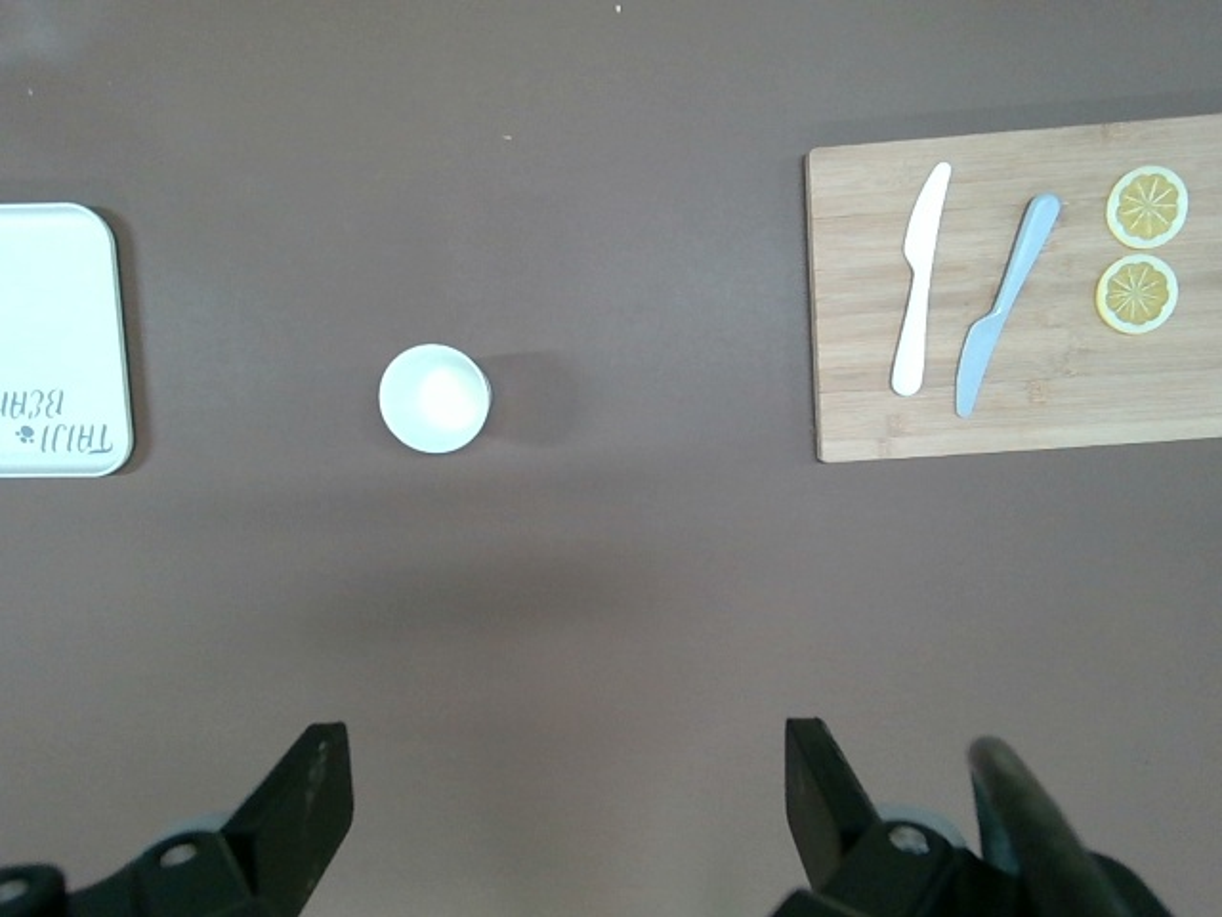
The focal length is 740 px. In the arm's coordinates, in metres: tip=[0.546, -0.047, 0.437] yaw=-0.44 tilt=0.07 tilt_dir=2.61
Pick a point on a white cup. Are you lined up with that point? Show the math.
White cup: at (434, 396)
Where the gripper would land: (632, 475)
Error right in the picture ≈ -0.147 m
Error up in the picture ≈ 0.067 m
Picture right, in the arm's axes = (cos(yaw), sin(yaw)) = (cos(-0.44), sin(-0.44)) = (0.905, -0.426)
Picture up, in the arm's axes = (-sin(yaw), cos(yaw)) = (0.426, 0.905)
Move = error right × picture right + error up × picture up = -0.147 × (0.905, -0.426) + 0.067 × (0.426, 0.905) = (-0.104, 0.123) m
Target = tip + move = (0.546, -0.047) + (-0.104, 0.123) = (0.442, 0.076) m
Distance to move = √((-0.104)² + 0.123²) = 0.161 m
Lined up (within 0.02 m)? 0.161 ≥ 0.02, so no
